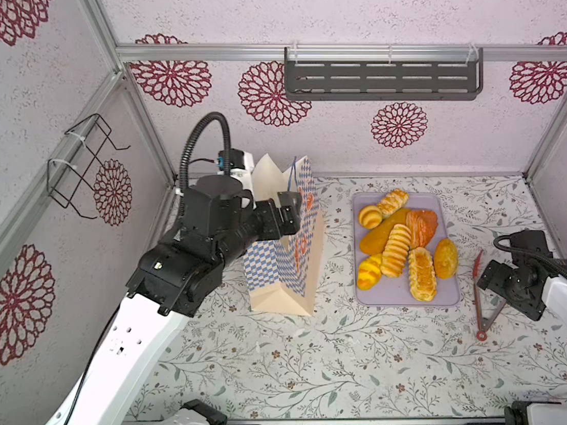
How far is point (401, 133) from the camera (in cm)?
117.5
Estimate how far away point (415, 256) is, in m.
0.989
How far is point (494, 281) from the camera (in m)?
0.805
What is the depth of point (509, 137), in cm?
117.4
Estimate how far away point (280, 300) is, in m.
0.921
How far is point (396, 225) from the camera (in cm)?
102.1
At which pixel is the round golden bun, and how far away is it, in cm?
(446, 254), 98.7 cm
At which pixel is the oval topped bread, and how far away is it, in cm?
(422, 279), 95.0 cm
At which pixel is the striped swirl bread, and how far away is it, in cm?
(393, 262), 96.3 cm
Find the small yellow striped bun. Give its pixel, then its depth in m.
(370, 270), 0.974 m
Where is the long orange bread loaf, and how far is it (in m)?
(374, 243), 1.029 m
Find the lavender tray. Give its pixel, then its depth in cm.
(389, 290), 96.7 cm
